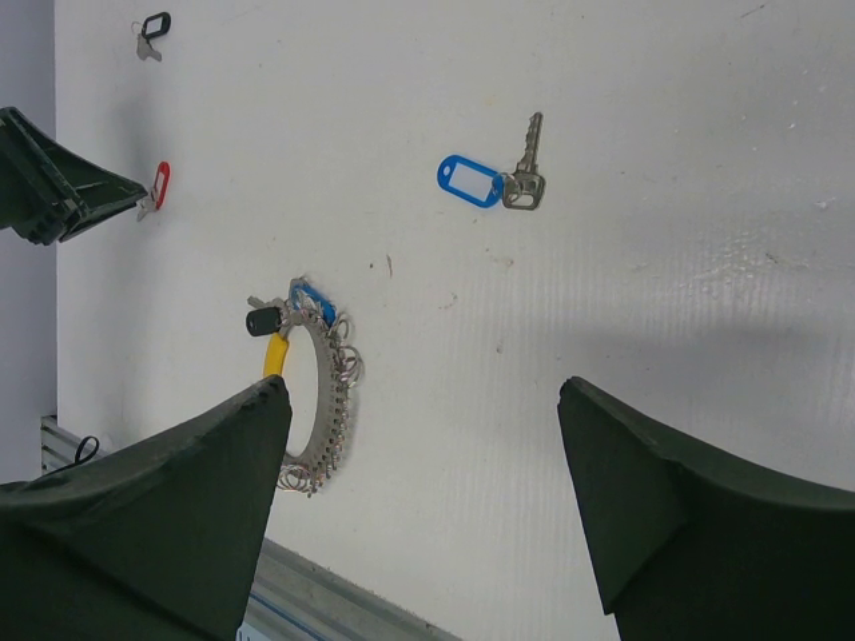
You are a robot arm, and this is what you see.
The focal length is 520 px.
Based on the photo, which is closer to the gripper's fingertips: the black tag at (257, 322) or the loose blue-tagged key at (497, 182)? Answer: the loose blue-tagged key
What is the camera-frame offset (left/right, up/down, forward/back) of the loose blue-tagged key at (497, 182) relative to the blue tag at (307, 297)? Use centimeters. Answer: right by 13 centimetres, up by 6 centimetres, back by 10 centimetres
